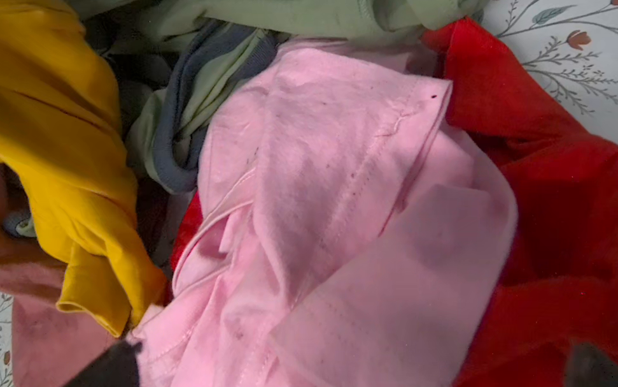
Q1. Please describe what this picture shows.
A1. The picture shows a pile of crumpled clothing in pink, red, yellow and muted green, lying on a white surface with a floral pattern.

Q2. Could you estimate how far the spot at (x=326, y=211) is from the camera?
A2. Looks like 184 mm.

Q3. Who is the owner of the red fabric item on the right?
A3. The owner of the red fabric item cannot be determined from the photo.

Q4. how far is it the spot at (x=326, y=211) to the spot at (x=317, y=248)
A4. Approximately 15 mm.

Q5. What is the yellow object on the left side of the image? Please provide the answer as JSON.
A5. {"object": "garment"}

